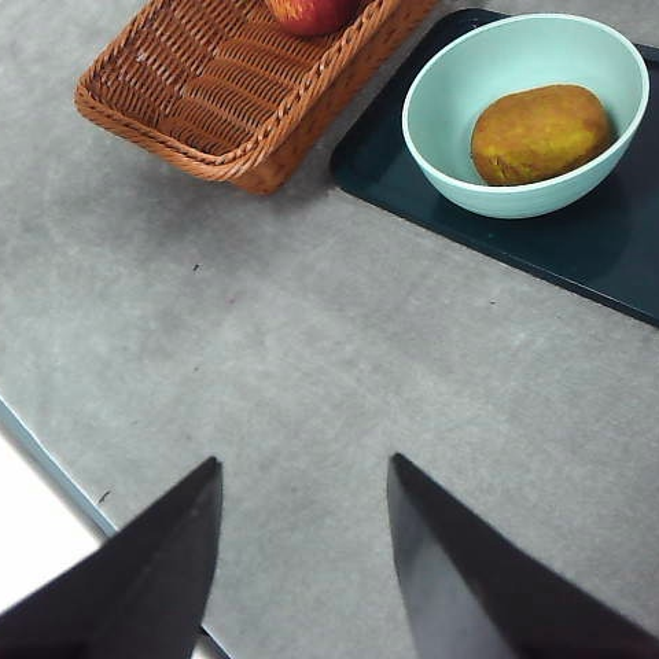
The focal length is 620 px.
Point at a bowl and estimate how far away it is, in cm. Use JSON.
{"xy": [527, 51], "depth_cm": 35.5}
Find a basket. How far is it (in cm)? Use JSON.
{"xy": [201, 81], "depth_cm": 49.3}
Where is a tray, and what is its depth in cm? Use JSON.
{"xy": [640, 247], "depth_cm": 32.1}
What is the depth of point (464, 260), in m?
0.358
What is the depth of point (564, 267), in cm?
33.0
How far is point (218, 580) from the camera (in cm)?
32.0
